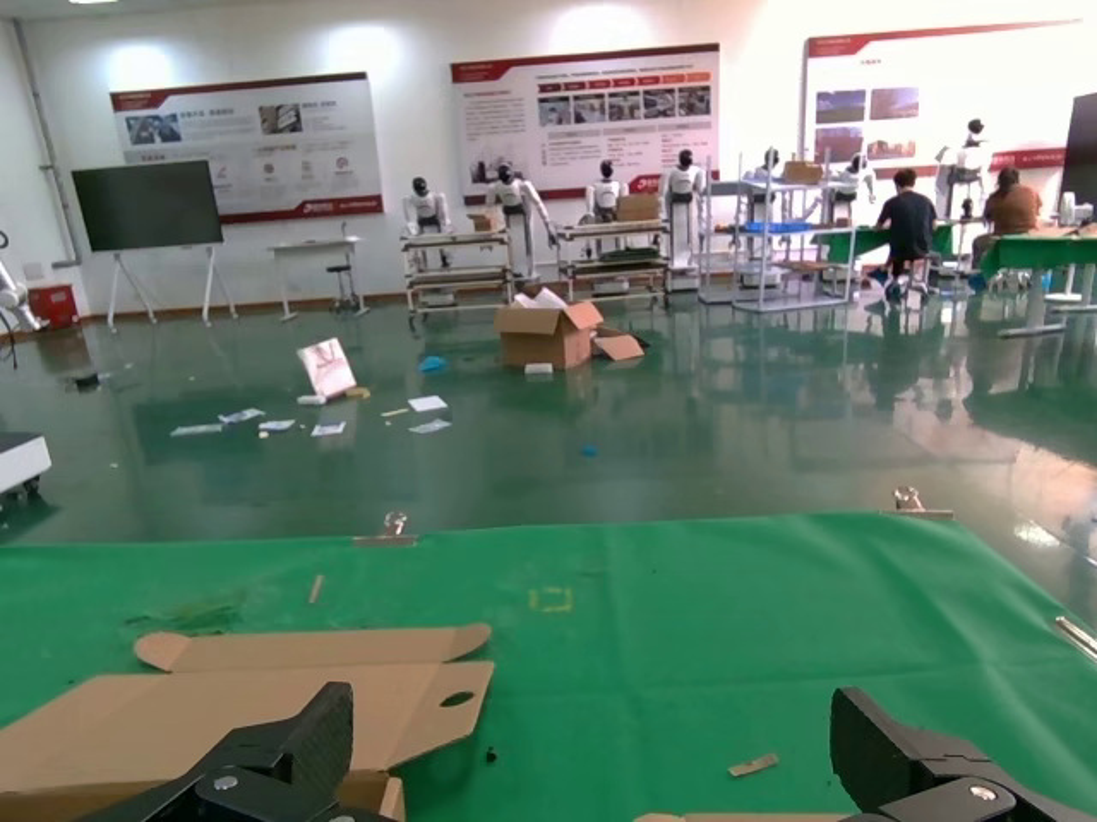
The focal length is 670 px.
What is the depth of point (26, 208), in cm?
628.8
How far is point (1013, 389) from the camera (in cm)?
402.2
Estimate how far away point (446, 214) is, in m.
7.105
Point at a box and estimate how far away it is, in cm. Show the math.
Position in the image: (539, 334)
Edges: (501, 337), (590, 335)
Span in the image = sqrt((590 - 501)^2 + (337 - 335)^2) = 89 px
Physical span: about 59.9 cm
Depth = focal length * physical span / span in the image = 670 * 59.9 / 89 = 450.9 cm
